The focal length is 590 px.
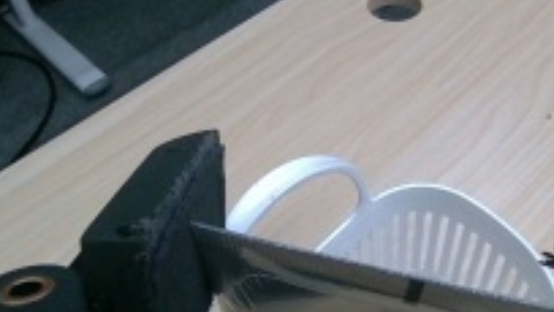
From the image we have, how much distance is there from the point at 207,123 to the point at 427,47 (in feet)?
0.63

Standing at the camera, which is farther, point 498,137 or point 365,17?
point 365,17

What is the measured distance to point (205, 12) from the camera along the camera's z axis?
5.453ft

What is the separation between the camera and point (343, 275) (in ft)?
0.23

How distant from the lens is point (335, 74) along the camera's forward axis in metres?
0.47

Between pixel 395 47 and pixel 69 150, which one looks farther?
pixel 395 47

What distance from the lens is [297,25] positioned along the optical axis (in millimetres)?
523

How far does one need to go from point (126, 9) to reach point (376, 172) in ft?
4.79

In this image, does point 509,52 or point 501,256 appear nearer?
point 501,256

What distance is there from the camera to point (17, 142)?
142.5 cm

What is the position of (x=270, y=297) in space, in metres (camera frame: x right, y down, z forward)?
(-0.001, 0.019, 0.079)

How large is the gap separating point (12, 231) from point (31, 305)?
0.38 meters

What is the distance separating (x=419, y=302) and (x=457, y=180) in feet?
1.12

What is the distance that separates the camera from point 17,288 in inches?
2.78

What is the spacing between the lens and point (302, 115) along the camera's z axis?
1.475 ft

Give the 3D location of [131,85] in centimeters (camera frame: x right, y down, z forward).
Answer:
(-35.4, -17.6, 150.4)

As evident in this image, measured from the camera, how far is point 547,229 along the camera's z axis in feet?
1.18

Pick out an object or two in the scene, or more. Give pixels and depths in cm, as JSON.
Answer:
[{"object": "basket", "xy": [446, 231], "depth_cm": 28.3}]
